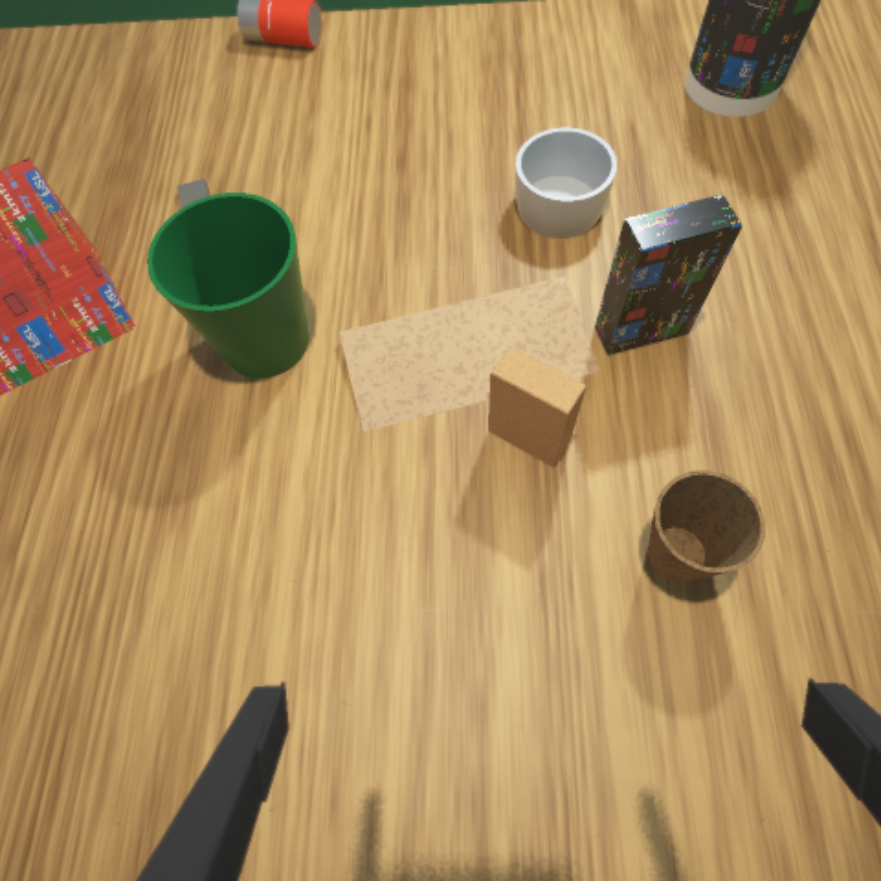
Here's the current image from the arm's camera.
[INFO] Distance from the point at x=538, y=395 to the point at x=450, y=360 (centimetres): 10
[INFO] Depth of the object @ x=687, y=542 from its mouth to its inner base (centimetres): 5
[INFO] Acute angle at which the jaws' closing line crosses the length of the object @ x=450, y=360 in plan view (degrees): 14
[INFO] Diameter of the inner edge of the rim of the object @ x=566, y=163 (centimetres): 6
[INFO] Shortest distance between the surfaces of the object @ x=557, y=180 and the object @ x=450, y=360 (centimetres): 4
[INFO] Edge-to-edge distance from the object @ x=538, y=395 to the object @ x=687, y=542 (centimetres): 6
